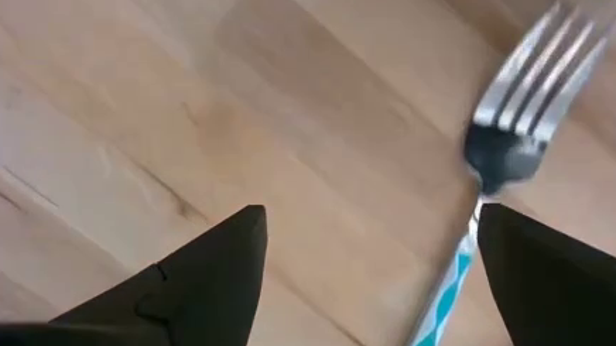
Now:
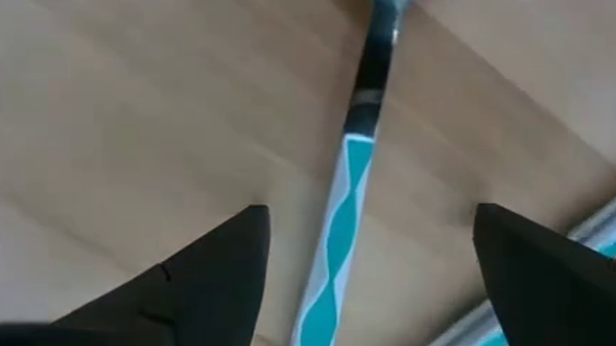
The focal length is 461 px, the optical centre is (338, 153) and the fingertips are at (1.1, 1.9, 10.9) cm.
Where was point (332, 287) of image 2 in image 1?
[435, 332]
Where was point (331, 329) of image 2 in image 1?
out of view
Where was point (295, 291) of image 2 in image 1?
[409, 332]
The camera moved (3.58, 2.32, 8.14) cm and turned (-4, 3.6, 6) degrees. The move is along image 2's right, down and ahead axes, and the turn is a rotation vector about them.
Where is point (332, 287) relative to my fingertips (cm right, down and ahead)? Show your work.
Same point in image 1: (435, 332)
Lens distortion: small
Without the rotation = (435, 332) rotated by (4, -3.6, -6) degrees = (419, 285)
Disparity in x = 419 - 332 = 87 px
Pixels from centre = 419 - 338 = 81 px
Depth = (focal length * move right - pixels from centre * move ahead) / disparity = (461 * 3.58 - 81 * 8.14) / 87 = (1650.38 - 659.34) / 87 = 991.04 / 87 = 11.4 cm
Right of the camera = (x - centre x) * depth / focal length = (332 - 338) * 11.4 / 461 = -0.1 cm
Down from the camera = (y - centre y) * depth / focal length = (287 - 153) * 11.4 / 461 = 3.3 cm
From the fingertips = (right, down, depth) - fingertips = (-0.1, 3.3, 11.4) - (1.1, 1.9, 10.9) = (-1.2, 1.4, 0.5) cm
Would closing now pinch that exact spot? maybe
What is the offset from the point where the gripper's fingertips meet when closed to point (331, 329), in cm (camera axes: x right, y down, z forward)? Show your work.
Same point in image 1: out of view, so can't triangulate
Depth by eye: about 11.5 cm
Right of the camera = (x - centre x) * depth / focal length = (331 - 338) * 11.5 / 461 = -0.2 cm
Down from the camera = (y - centre y) * depth / focal length = (329 - 153) * 11.5 / 461 = 4.4 cm
From the fingertips = (right, down, depth) - fingertips = (-0.2, 4.4, 11.5) - (1.1, 1.9, 10.9) = (-1.3, 2.5, 0.6) cm
Would closing now pinch that exact spot? no
